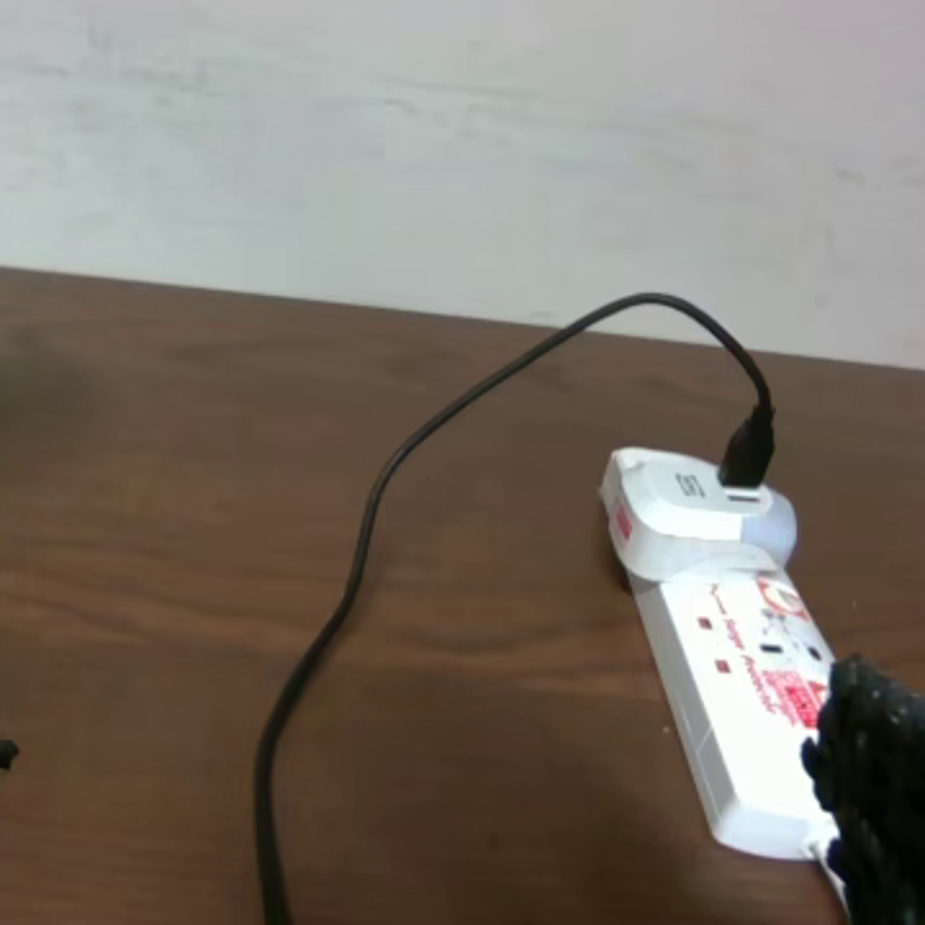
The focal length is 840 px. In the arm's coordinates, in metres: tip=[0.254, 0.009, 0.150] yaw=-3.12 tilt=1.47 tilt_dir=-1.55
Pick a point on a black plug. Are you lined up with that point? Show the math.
Black plug: at (748, 453)
Where the gripper would land, going straight down: below the picture
Error right in the picture ≈ 0.172 m
Error up in the picture ≈ 0.258 m
Picture right, in the arm's axes = (cos(yaw), sin(yaw)) = (cos(-3.12), sin(-3.12)) = (-1.000, -0.022)
Picture up, in the arm's axes = (-sin(yaw), cos(yaw)) = (0.022, -1.000)
Move = error right × picture right + error up × picture up = 0.172 × (-1.000, -0.022) + 0.258 × (0.022, -1.000) = (-0.166, -0.262) m
Target = tip + move = (0.254, 0.009) + (-0.166, -0.262) = (0.088, -0.253) m
Distance to move = √((-0.166)² + (-0.262)²) = 0.310 m
Lined up (within 0.02 m)? 0.310 ≥ 0.02, so no
